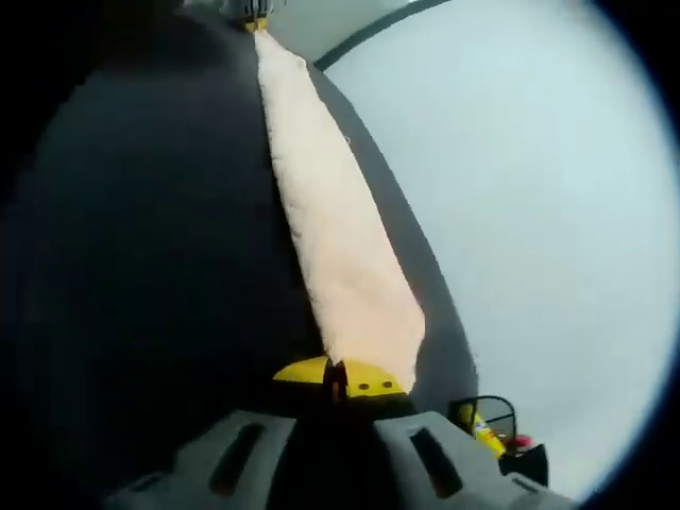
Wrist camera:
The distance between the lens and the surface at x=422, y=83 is 56.1 centimetres.
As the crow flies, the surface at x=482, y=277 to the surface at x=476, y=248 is 7.8 centimetres.
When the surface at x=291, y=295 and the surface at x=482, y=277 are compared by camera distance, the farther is the surface at x=482, y=277.
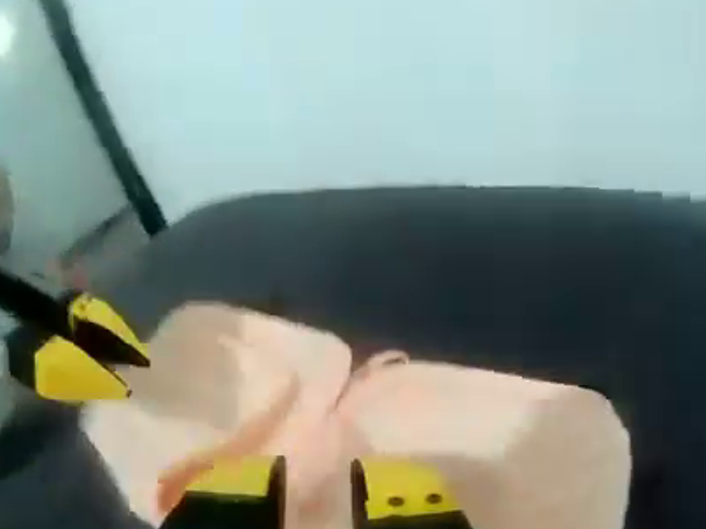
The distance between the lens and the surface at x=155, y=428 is 24.4 centimetres.
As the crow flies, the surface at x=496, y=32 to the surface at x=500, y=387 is 38.8 centimetres.
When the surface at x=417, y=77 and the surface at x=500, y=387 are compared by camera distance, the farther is the surface at x=417, y=77.
